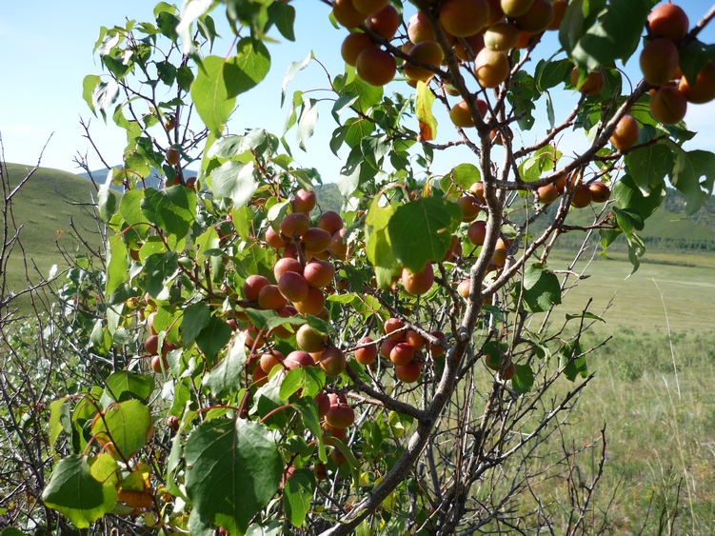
[request] Find the distance between the spot at pixel (381, 69) and the green leaf near (212, 94). I need it in cm. Number only.
[reply] 9.6
[request] Estimate the camera's range to the green leaf near (212, 94). I need it in cm. Number only.
[reply] 33.4
[request] What's the distance to the spot at pixel (700, 189) from the camera position? I need it in cm. Number only.
[reply] 36.1
[request] Give an estimate of the distance between the spot at pixel (705, 71) and the red-blushed apricot near (659, 61). I need it in cm. Number only.
[reply] 3.3
[request] distance camera the red-blushed apricot near (659, 61)
I need it in cm. Number only.
[reply] 29.8
[request] Depth of the spot at pixel (381, 69) from the viewer? I need it in cm. Number only.
[reply] 32.6
